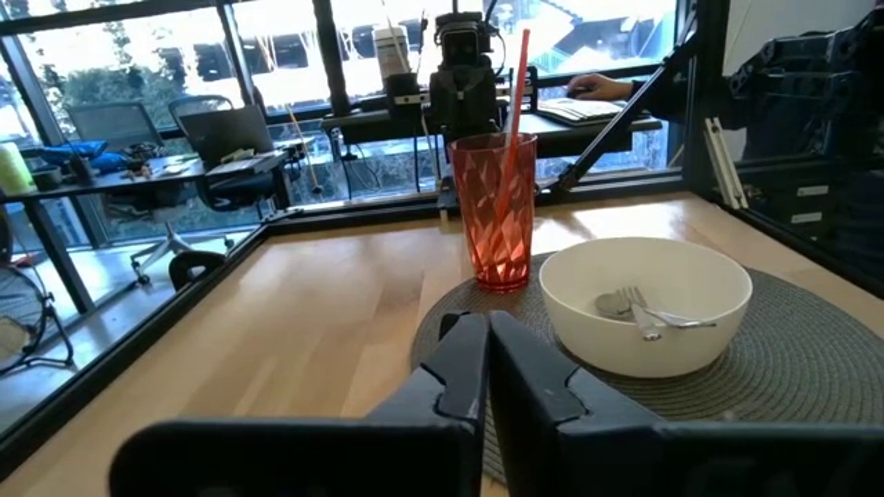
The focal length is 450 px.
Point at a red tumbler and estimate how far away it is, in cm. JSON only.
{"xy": [499, 234], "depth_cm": 45.4}
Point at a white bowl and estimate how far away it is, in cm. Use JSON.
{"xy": [695, 285], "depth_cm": 37.6}
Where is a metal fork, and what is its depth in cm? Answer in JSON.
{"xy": [652, 336], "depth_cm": 28.1}
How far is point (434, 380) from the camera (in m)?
0.068
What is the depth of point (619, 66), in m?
2.959
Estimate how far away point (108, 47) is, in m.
2.909
